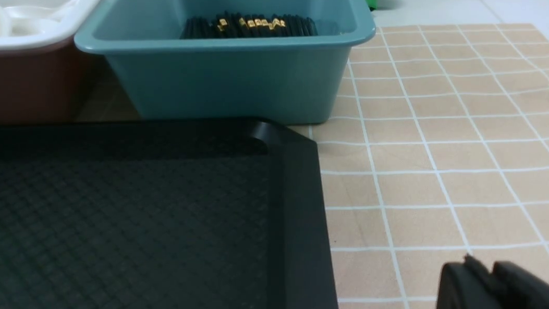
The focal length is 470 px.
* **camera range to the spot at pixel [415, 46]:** 54.8 centimeters
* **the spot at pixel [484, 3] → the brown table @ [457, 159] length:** 38.8 centimeters
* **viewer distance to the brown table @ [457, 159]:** 37.1 centimeters
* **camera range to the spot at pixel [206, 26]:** 59.8 centimeters
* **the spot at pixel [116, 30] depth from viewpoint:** 41.8 centimeters
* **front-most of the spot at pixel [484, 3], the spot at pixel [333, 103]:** the spot at pixel [333, 103]
